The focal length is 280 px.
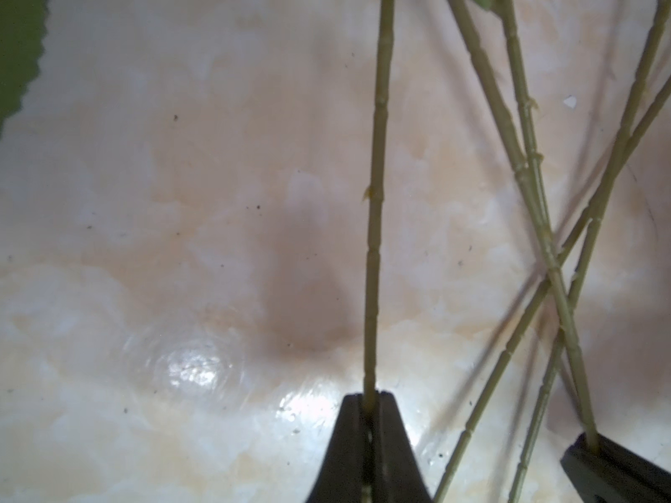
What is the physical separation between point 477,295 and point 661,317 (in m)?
0.118

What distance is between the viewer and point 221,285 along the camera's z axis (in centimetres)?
10.6

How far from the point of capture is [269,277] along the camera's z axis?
108mm

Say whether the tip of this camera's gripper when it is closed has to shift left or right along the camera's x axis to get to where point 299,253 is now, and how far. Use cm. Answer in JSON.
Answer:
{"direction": "left", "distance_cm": 2.4}

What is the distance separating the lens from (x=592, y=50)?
0.113 metres

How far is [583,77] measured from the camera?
4.47 inches

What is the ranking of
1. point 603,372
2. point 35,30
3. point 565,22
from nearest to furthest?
point 35,30 → point 565,22 → point 603,372

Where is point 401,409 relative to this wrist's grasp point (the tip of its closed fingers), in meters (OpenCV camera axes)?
(0.019, 0.015, 0.027)

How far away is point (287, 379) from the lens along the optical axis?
0.113 meters

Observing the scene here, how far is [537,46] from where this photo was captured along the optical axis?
10.9 cm

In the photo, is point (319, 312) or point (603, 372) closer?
point (319, 312)

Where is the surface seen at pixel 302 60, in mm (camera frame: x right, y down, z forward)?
(-11, -63, 100)

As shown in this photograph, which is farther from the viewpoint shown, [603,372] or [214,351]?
[603,372]

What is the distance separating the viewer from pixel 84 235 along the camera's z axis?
3.90 inches

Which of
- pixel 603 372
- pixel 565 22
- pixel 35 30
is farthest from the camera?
pixel 603 372

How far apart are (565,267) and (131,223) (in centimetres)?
17.9

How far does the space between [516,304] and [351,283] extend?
0.079 meters

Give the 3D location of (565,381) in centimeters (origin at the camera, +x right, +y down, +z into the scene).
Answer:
(11.8, 6.2, 13.2)

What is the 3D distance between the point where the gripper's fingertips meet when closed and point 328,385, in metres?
0.025

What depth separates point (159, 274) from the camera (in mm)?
103

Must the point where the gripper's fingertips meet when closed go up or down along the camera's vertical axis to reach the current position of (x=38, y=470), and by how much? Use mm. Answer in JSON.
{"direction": "down", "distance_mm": 19}

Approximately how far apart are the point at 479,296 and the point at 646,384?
0.123 m

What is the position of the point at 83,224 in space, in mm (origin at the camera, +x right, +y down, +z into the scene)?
(-79, -8, 99)

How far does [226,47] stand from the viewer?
0.097m

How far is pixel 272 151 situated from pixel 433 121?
6.3 centimetres

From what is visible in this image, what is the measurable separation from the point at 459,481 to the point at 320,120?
0.536 ft
